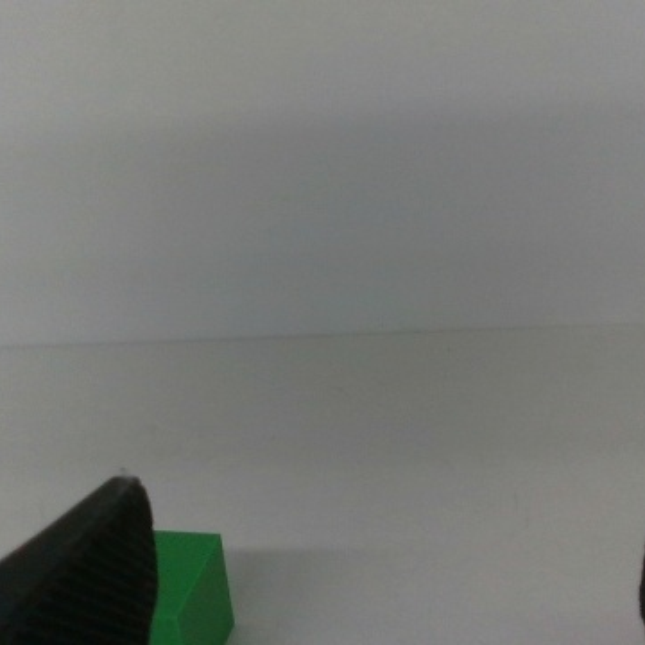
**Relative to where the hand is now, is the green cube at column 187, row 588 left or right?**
Left.

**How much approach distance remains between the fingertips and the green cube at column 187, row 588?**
About 16.6cm.

